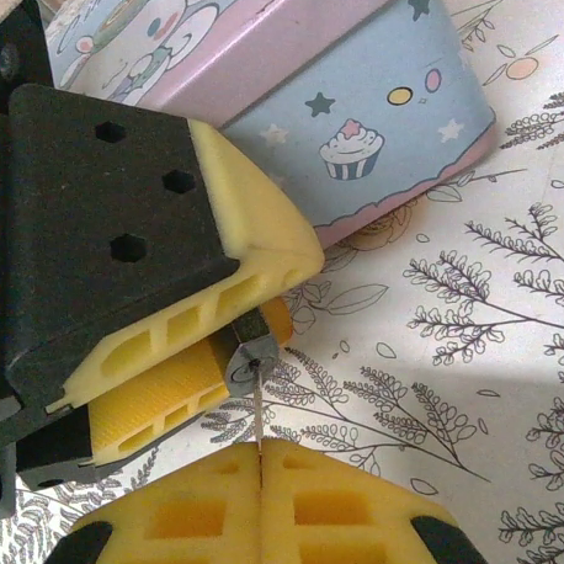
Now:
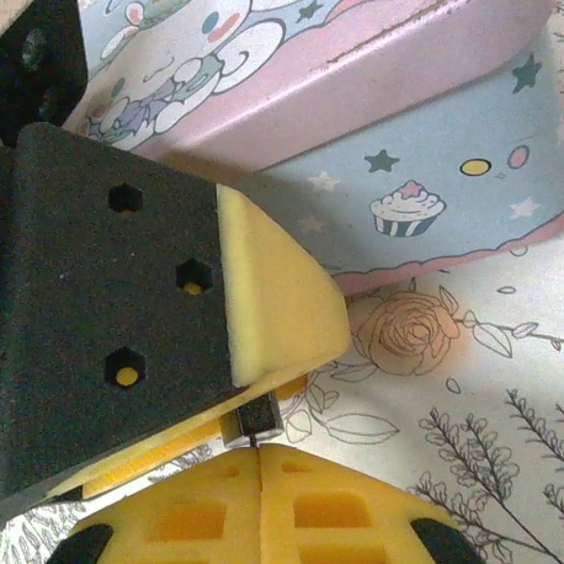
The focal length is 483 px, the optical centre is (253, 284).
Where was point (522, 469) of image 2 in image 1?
[491, 274]
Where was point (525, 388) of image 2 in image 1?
[477, 218]
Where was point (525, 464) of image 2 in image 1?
[492, 269]
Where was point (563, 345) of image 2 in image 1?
[497, 178]
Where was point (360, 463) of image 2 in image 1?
[361, 325]
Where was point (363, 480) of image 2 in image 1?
on the gripper
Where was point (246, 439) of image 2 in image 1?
moved
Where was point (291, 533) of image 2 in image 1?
on the gripper
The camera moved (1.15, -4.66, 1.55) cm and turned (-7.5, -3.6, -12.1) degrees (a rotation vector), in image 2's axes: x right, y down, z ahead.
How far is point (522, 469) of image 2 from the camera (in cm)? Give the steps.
Match in image 1: (491, 274)
Lens distortion: small
Corrected for the turn = (491, 274) rotated by (7.5, 3.6, 12.1) degrees = (534, 265)
Parallax in y = 265 - 469 = -204 px
Pixels from centre = 265 - 284 = -19 px
Depth = (focal length * move down - pixels from centre * move ahead) / parallax = (483 * (-4.66) - (-19) * 1.55) / (-204) = (-2250.78 - (-29.45)) / (-204) = -2221.33 / (-204) = 10.9 cm
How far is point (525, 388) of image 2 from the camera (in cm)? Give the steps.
Match in image 1: (477, 218)
Lens distortion: small
Corrected for the turn = (477, 218) rotated by (7.5, 3.6, 12.1) degrees = (536, 204)
Parallax in y = 204 - 388 = -184 px
Pixels from centre = 204 - 284 = -80 px
Depth = (focal length * move down - pixels from centre * move ahead) / parallax = (483 * (-4.66) - (-80) * 1.55) / (-184) = (-2250.78 - (-124)) / (-184) = -2126.78 / (-184) = 11.6 cm
